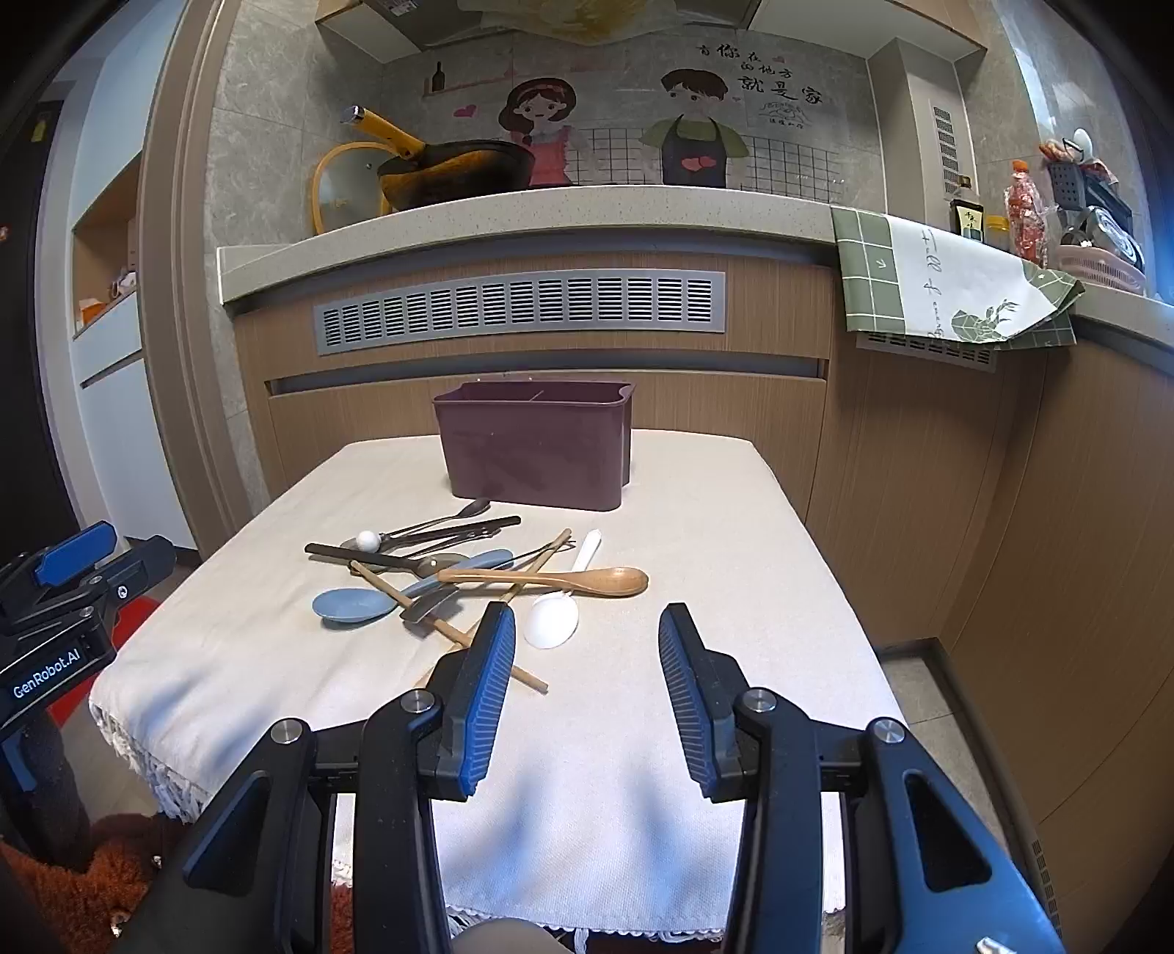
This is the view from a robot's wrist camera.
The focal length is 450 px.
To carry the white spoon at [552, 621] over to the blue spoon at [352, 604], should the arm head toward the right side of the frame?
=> No
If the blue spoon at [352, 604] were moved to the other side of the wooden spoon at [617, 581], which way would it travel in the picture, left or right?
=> Right
